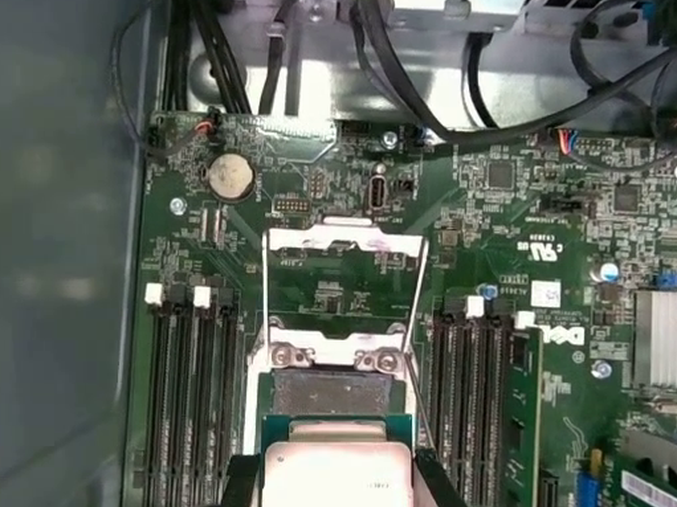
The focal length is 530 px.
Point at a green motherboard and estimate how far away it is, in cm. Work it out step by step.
Position in the image: (510, 234)
Endpoints: (134, 322), (647, 330)
Size in the image = sqrt((647 - 134)^2 + (330 - 322)^2) = 513 px
Physical size: about 22.7 cm
Distance = focal length * physical size / size in the image = 530 * 22.7 / 513 = 23.5 cm
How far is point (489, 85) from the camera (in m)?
0.256
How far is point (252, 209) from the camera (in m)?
0.240
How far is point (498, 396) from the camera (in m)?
0.230
